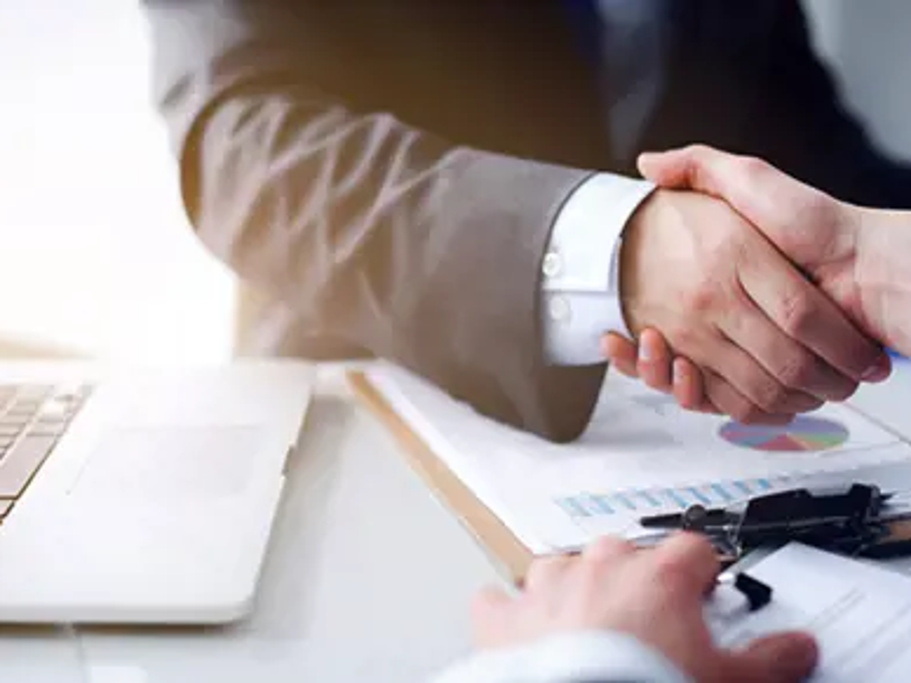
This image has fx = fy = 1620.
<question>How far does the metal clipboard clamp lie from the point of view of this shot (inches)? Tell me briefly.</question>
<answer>Depth: 25.1 inches.</answer>
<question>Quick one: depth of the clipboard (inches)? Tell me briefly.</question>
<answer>Around 25.1 inches.</answer>
